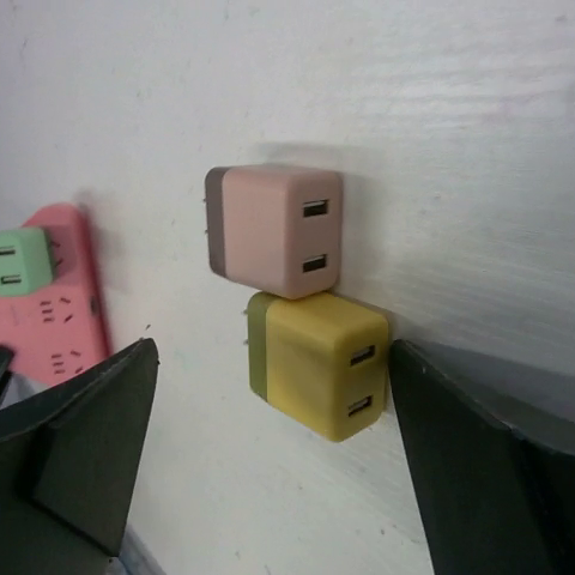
To bring the green plug @ (x=18, y=258) into the middle of the view after focusing on the yellow plug @ (x=319, y=346), should I tell the operator to pan left or right?
(A) right
(B) left
(B) left
Imagine looking back at the camera from the far side of the scene. Would the green plug @ (x=18, y=258) be on your right or left compared to the yellow plug @ (x=319, y=346)?
(A) right
(B) left
(A) right
